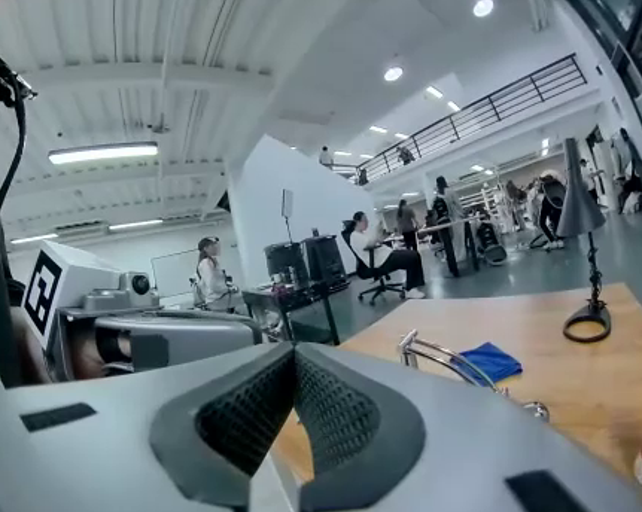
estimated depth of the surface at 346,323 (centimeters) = 262.3
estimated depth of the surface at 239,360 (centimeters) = 8.6
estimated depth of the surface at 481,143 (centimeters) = 430.5
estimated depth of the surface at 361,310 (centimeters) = 287.7
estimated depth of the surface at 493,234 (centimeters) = 288.6
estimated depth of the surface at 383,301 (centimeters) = 297.4
